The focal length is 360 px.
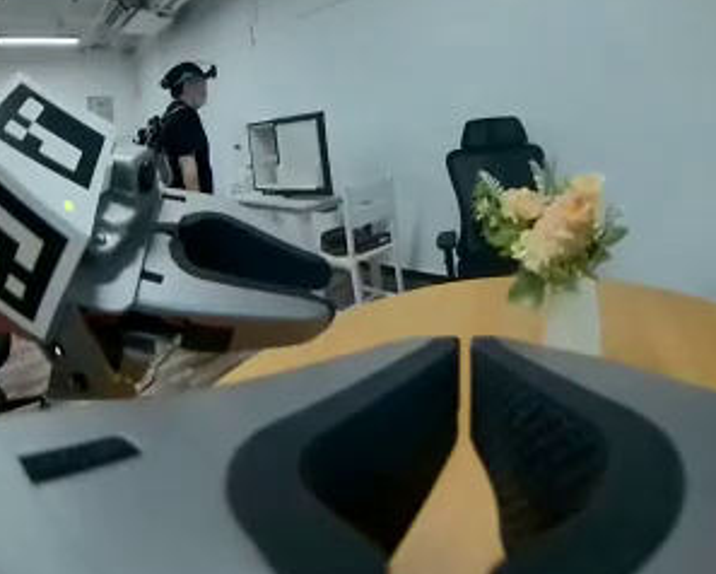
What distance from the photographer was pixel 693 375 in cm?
40.8

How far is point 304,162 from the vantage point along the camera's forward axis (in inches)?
79.19

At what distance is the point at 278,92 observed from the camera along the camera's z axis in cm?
303.3

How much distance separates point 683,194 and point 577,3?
1.116m

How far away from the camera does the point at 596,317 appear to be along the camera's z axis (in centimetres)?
38.6

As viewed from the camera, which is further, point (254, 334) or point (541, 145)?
point (541, 145)

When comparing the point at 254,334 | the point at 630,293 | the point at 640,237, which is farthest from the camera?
the point at 640,237

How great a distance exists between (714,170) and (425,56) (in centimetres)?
177.8

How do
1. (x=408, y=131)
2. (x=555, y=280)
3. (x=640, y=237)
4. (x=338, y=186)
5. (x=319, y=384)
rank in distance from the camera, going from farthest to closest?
(x=338, y=186), (x=408, y=131), (x=640, y=237), (x=555, y=280), (x=319, y=384)

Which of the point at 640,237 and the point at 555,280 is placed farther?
the point at 640,237

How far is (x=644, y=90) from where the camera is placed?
114.3cm

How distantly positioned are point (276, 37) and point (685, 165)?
131.42 inches

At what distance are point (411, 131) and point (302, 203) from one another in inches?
33.29

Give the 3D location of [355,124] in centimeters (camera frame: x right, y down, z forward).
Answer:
(-5.9, -117.1, 252.9)

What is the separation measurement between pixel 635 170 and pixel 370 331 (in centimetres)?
152.9

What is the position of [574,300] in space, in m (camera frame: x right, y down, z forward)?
(0.238, 0.028, 0.372)

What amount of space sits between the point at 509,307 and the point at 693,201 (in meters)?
1.332

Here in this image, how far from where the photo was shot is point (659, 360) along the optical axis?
1.515 feet

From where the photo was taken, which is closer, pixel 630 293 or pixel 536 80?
pixel 630 293

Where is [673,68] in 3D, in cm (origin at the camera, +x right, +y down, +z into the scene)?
(137.9, -88.7, 99.9)

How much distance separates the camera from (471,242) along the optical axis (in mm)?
1780

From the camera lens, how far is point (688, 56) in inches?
36.42

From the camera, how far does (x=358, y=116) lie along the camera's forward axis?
2.484 meters
